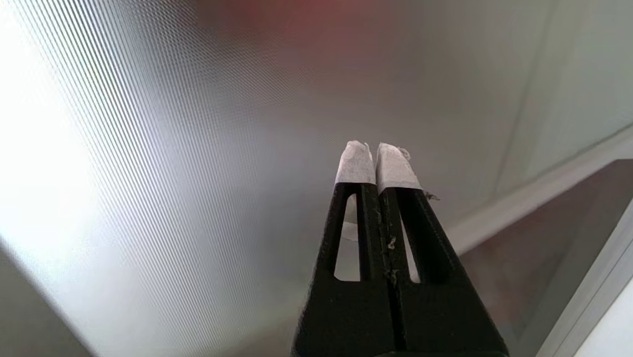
depth of the spot at pixel [589, 223]: 51 cm
the spot at pixel [547, 336] depth from viewpoint: 72 cm
the spot at pixel [585, 276] → the spot at pixel [547, 336] length: 19 cm
estimated depth of the spot at pixel [575, 314]: 67 cm
the spot at pixel [564, 331] depth value: 71 cm
